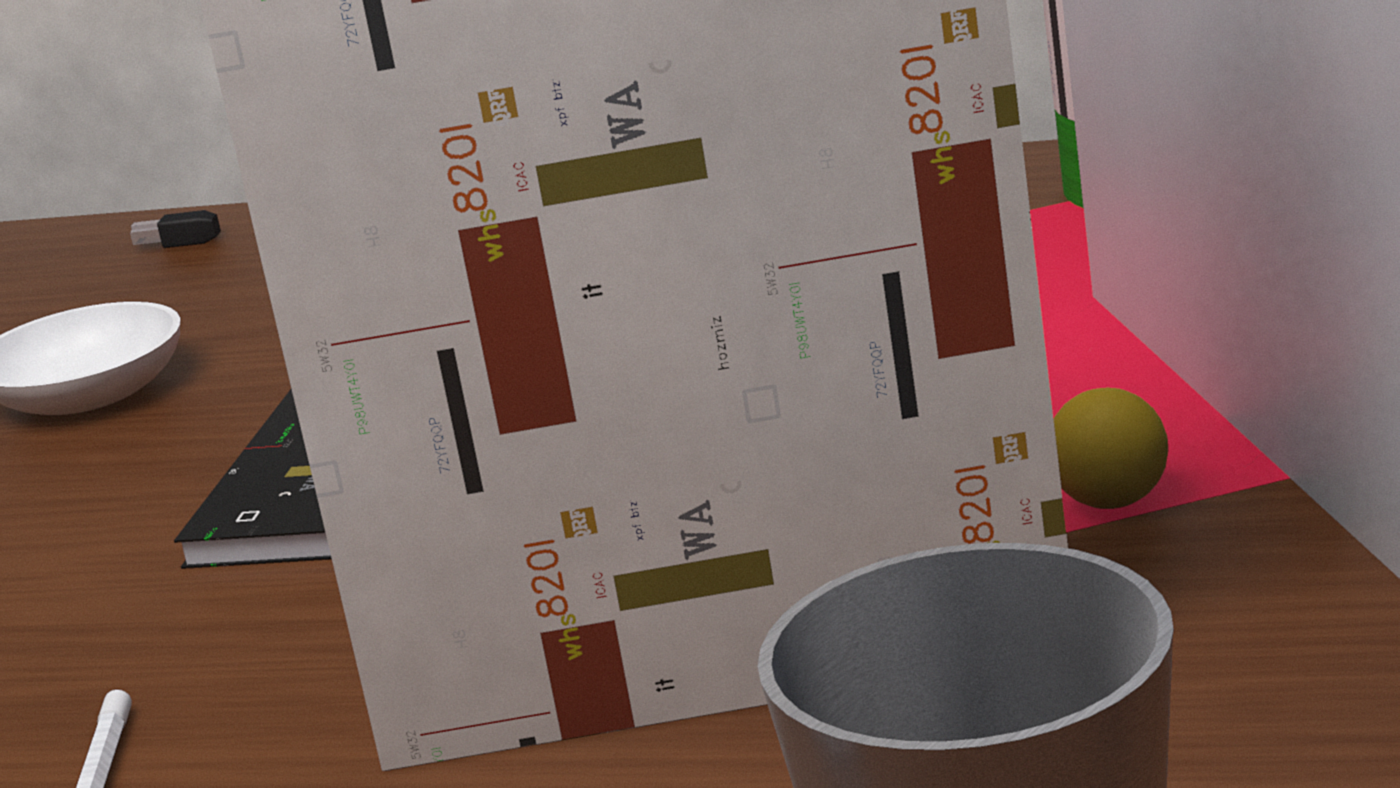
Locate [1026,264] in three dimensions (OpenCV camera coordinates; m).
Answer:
(0.091, -0.036, 0.718)

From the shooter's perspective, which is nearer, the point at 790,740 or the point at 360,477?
the point at 790,740

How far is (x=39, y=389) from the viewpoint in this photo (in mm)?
1049

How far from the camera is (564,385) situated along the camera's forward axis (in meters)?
0.722

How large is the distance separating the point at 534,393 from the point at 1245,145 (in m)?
0.255

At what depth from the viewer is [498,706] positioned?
759mm

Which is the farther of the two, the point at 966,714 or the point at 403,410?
the point at 403,410

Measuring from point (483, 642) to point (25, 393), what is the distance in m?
0.375

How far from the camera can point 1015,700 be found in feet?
1.965

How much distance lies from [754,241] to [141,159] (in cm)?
98.3

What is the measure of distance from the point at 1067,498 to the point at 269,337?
415 mm

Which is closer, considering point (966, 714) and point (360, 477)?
point (966, 714)

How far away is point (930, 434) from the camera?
73.6 cm

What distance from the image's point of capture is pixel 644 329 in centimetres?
71.7

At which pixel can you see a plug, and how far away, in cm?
(177, 229), 126.3 cm

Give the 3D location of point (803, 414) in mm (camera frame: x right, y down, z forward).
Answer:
(29, 6, 730)

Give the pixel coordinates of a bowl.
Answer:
(84, 353)

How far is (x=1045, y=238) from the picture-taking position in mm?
1090

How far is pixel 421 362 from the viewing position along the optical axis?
71.6 cm
